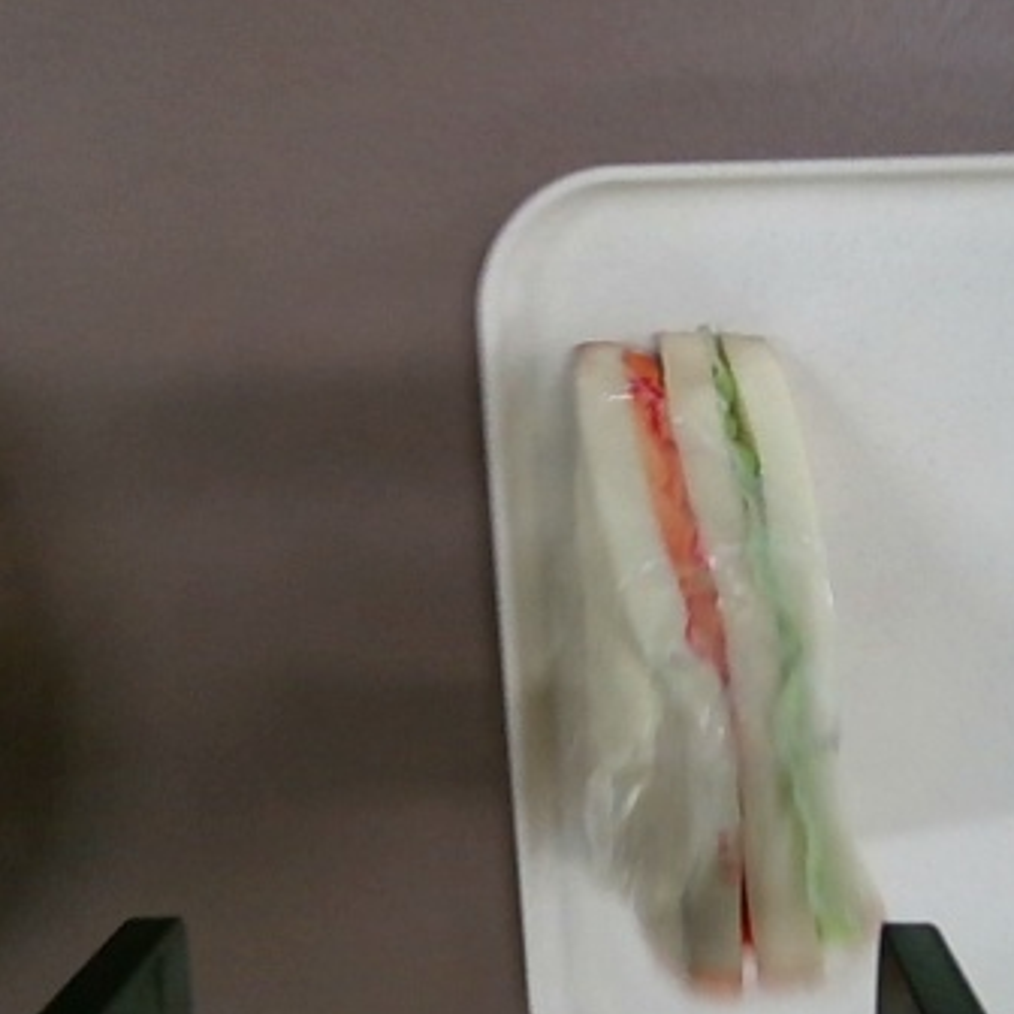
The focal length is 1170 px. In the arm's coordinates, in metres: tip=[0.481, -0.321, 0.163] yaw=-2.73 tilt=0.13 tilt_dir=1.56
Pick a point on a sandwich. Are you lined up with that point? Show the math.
Sandwich: at (704, 725)
Spot straight below the gripper: (601, 646)
Offset right in the image ≈ 0.023 m
Offset up in the image ≈ -0.009 m
Image right, in the arm's axes = (cos(yaw), sin(yaw)) = (cos(-2.73), sin(-2.73)) = (-0.916, -0.400)
Image up, in the arm's axes = (-sin(yaw), cos(yaw)) = (0.400, -0.916)
Move = offset right × image right + offset up × image up = 0.023 × (-0.916, -0.400) + (-0.009) × (0.400, -0.916) = (-0.025, -0.001) m
Goal = tip + move = (0.481, -0.321) + (-0.025, -0.001) = (0.456, -0.322) m
Distance to move = √((-0.025)² + (-0.001)²) = 0.025 m
Lined up (within 0.02 m)? 0.025 ≥ 0.02, so no
